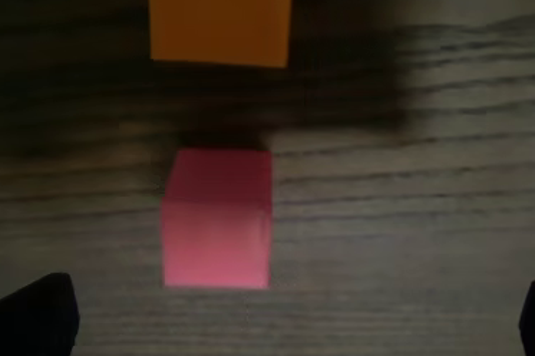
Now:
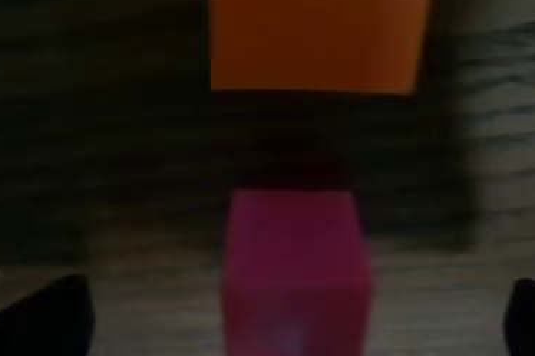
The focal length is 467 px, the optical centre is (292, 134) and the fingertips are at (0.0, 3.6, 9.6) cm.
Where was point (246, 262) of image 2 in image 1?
[180, 193]
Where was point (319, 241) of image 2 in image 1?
[237, 182]
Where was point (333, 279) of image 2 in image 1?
[243, 204]
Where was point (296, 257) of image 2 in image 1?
[218, 191]
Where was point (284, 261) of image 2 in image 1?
[209, 194]
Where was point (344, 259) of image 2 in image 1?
[255, 193]
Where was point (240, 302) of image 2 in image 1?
[174, 220]
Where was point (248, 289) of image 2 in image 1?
[181, 211]
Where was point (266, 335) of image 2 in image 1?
[194, 248]
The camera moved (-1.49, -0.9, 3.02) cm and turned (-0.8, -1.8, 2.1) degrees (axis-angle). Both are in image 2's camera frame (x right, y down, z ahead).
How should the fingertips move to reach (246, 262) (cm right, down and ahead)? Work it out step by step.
Same point in image 1: (180, 193)
Lens distortion: small
With the camera's turn undone = (180, 193) rotated by (0.8, 1.8, -2.1) degrees = (198, 190)
Parallax in y = 190 - 262 = -72 px
Pixels from centre = 190 - 134 = 56 px
Depth = (focal length * move down - pixels from centre * move ahead) / parallax = (467 * (-0.9) - 56 * 3.02) / (-72) = (-420.3 - 169.12) / (-72) = -589.42 / (-72) = 8.2 cm
Right of the camera = (x - centre x) * depth / focal length = (246 - 292) * 8.2 / 467 = -0.8 cm
Down from the camera = (y - centre y) * depth / focal length = (262 - 134) * 8.2 / 467 = 2.2 cm
From the fingertips = (right, down, depth) - fingertips = (-0.8, 2.2, 8.2) - (0.0, 3.6, 9.6) = (-0.8, -1.4, -1.4) cm
Between the fingers? no
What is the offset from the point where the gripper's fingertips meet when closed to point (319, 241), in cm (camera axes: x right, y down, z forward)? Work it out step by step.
Same point in image 1: (237, 182)
Lens distortion: small
With the camera's turn undone = (237, 182) rotated by (0.8, 1.8, -2.1) degrees = (254, 177)
Parallax in x = 254 - 319 = -65 px
Pixels from centre = 254 - 292 = -38 px
Depth = (focal length * move right - pixels from centre * move ahead) / parallax = (467 * (-1.49) - (-38) * 3.02) / (-65) = (-695.83 - (-114.76)) / (-65) = -581.07 / (-65) = 8.9 cm
Right of the camera = (x - centre x) * depth / focal length = (319 - 292) * 8.9 / 467 = 0.5 cm
Down from the camera = (y - centre y) * depth / focal length = (241 - 134) * 8.9 / 467 = 2.0 cm
From the fingertips = (right, down, depth) - fingertips = (0.5, 2.0, 8.9) - (0.0, 3.6, 9.6) = (0.5, -1.6, -0.7) cm
Between the fingers? maybe
